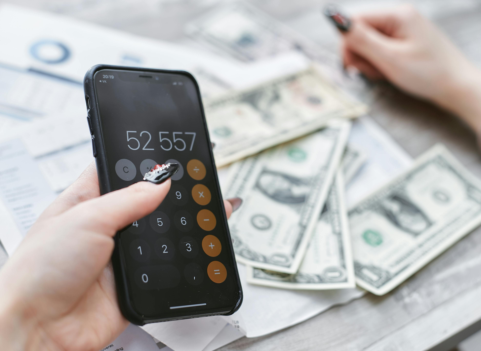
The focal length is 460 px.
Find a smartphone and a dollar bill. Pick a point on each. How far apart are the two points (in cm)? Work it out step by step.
Smartphone: pixel (191, 207), depth ~ 26.6 cm
Dollar bill: pixel (273, 114), depth ~ 38.4 cm
Offset in the image plane ~ 9.0 cm
Depth offset = 38.4 - 26.6 = 11.8 cm
Straight-line distance = sqrt(offset in the image plane**2 + depth offset**2) = sqrt(9.0**2 + 11.8**2) = 14.8 cm
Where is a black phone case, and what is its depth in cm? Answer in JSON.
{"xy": [107, 187], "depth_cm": 24.0}
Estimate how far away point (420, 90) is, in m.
0.41
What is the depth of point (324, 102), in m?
0.40
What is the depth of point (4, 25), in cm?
37.5
